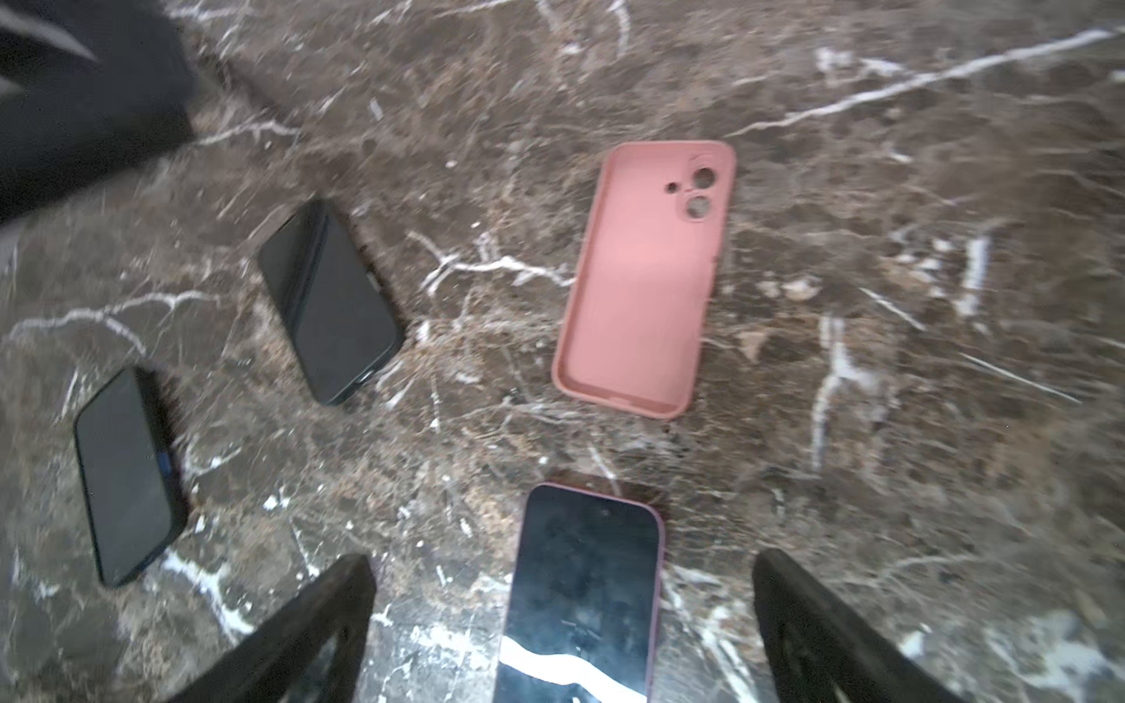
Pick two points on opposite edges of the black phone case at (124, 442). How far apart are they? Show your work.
Real size ~ 15.2 cm
Edge pixels: (113, 377), (146, 565)
Size in the image = sqrt((146 - 113)**2 + (565 - 377)**2) = 191 px
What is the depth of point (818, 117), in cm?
22.1
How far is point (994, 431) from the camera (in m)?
0.166
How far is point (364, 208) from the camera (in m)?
0.306
